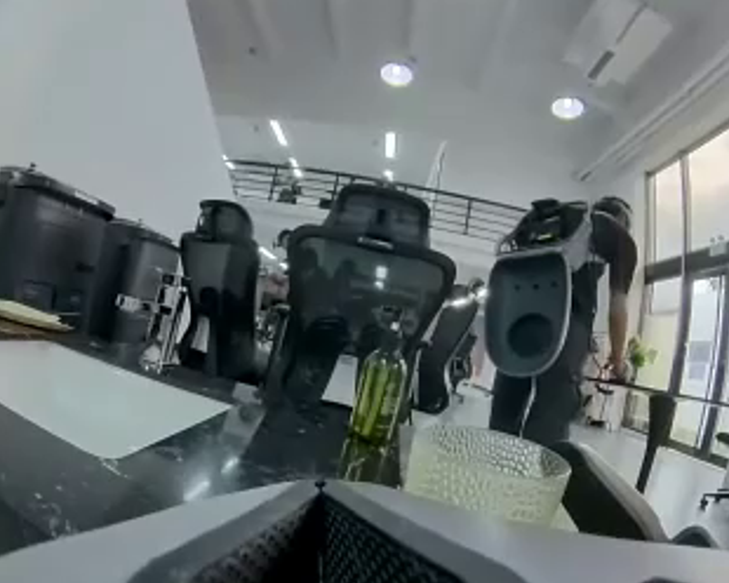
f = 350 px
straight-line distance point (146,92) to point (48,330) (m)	2.27
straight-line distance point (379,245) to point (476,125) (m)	6.20
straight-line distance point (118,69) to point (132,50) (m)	0.23
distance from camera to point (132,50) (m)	1.79
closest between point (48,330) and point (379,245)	point (48,330)
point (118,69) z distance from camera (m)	1.69
